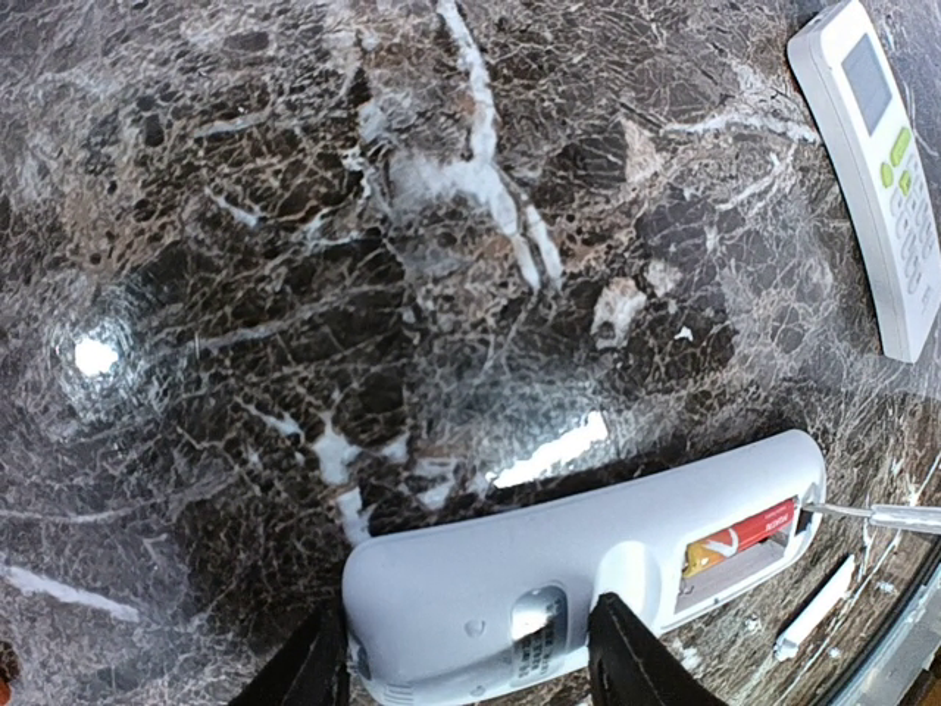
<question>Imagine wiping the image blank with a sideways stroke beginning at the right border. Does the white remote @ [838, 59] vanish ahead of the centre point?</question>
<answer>yes</answer>
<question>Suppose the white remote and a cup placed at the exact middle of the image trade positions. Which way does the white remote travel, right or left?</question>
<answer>left</answer>
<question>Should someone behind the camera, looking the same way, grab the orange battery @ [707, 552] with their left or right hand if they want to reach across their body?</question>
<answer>left</answer>
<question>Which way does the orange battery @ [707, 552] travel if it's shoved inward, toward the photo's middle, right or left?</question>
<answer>left</answer>
